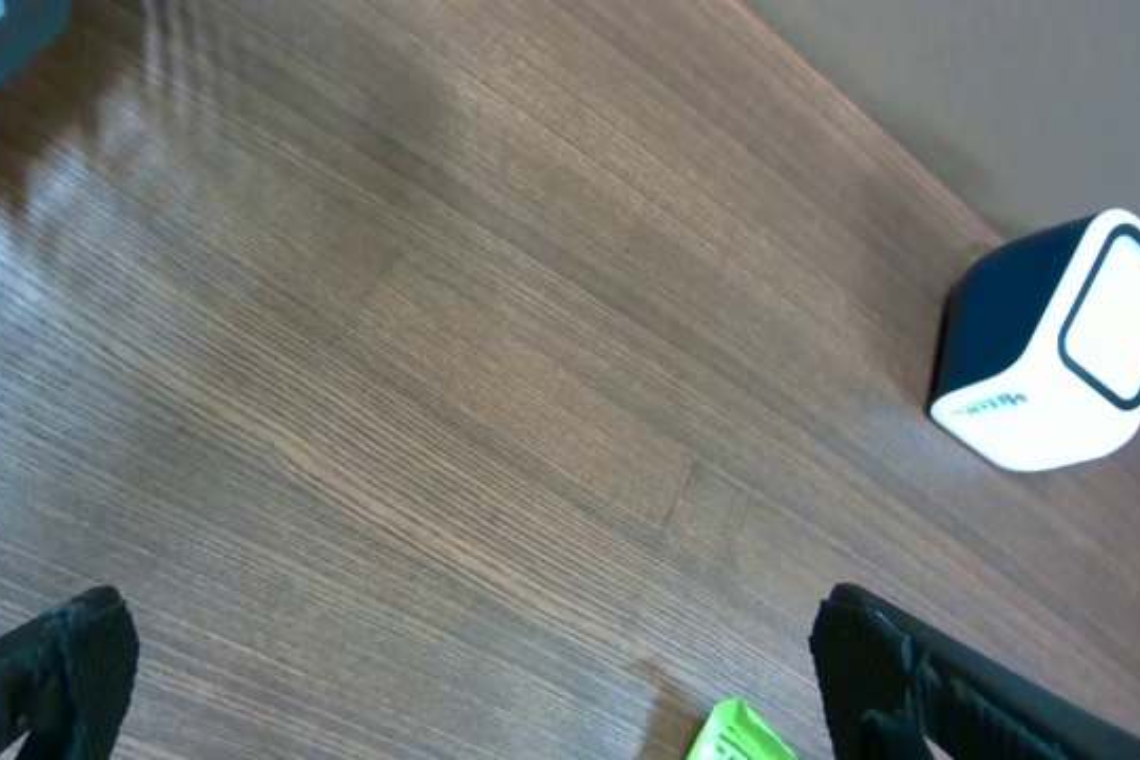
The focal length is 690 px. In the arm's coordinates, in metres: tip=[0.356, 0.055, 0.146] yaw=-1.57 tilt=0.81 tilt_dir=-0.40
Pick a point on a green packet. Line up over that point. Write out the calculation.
Green packet: at (737, 720)
Where the gripper would land: (297, 593)
Offset right in the image ≈ 0.174 m
Offset up in the image ≈ -0.048 m
Image right, in the arm's axes = (cos(yaw), sin(yaw)) = (cos(-1.57), sin(-1.57)) = (0.001, -1.000)
Image up, in the arm's axes = (-sin(yaw), cos(yaw)) = (1.000, 0.001)
Move = offset right * image right + offset up * image up = 0.174 * (0.001, -1.000) + (-0.048) * (1.000, 0.001) = (-0.048, -0.174) m
Goal = tip + move = (0.356, 0.055) + (-0.048, -0.174) = (0.308, -0.119) m
Length of the move = sqrt((-0.048)^2 + (-0.174)^2) = 0.180 m
Already lined up (within 0.02 m)? 0.180 >= 0.02, so no
